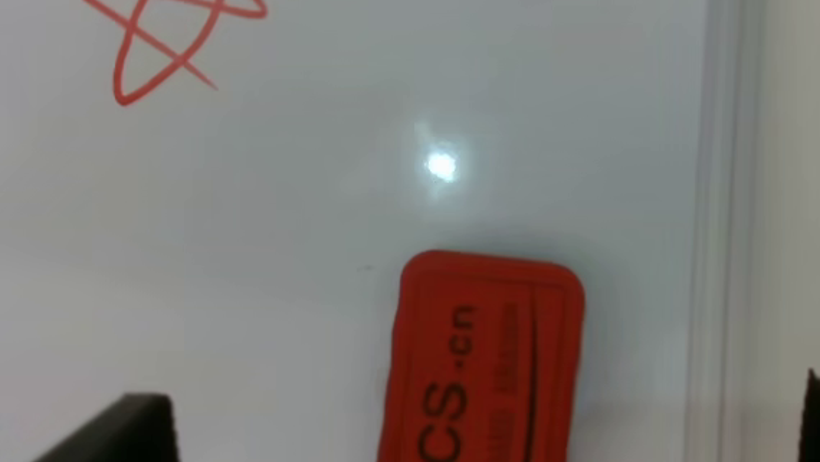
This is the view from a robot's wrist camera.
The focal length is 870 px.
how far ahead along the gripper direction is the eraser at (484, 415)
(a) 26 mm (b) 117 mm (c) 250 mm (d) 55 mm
b
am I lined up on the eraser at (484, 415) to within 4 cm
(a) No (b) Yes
a
